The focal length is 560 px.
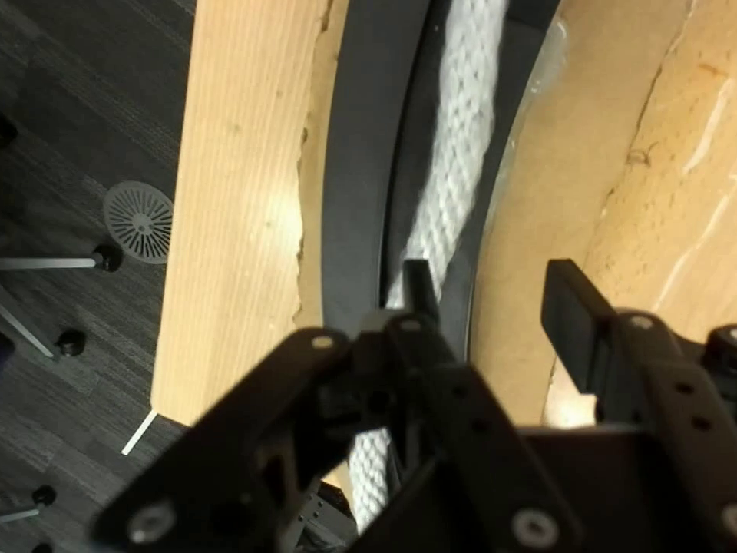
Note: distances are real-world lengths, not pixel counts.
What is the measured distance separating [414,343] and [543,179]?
0.403 feet

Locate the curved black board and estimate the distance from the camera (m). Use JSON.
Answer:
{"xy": [359, 191], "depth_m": 0.212}

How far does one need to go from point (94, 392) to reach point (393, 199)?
185.2 centimetres

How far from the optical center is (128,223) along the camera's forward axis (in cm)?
146.0

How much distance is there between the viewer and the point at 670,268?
0.272 metres

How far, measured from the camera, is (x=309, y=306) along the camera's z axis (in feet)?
0.853

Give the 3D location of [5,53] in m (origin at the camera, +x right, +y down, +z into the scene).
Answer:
(-0.817, -0.504, 1.327)

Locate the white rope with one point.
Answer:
(461,137)

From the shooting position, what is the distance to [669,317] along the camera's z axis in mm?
284

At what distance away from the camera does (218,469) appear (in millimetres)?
86

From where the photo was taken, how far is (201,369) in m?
0.390

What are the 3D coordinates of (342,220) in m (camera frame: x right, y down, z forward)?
(-0.010, -0.022, 0.220)

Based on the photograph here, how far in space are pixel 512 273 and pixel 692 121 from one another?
10.5 centimetres

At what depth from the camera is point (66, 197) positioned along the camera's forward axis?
58.02 inches

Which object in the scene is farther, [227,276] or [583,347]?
[227,276]

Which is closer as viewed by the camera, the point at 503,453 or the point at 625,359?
the point at 503,453

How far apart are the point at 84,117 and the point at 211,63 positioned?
48.90 inches

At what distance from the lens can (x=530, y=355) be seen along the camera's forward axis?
25.2 cm

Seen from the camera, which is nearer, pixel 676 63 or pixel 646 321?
pixel 646 321
